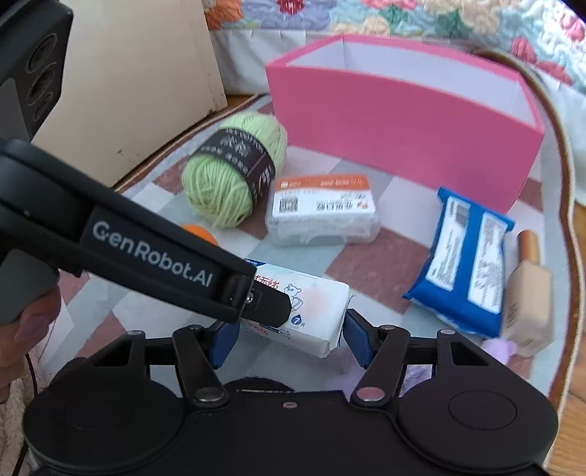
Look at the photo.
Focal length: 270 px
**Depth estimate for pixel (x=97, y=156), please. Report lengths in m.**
0.296 m

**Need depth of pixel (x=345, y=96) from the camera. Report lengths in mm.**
217 mm

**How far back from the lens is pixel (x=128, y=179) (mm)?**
344 mm

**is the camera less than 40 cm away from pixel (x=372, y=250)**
yes

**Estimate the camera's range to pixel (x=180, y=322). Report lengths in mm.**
195 mm

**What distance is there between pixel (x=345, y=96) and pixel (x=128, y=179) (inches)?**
12.6 in

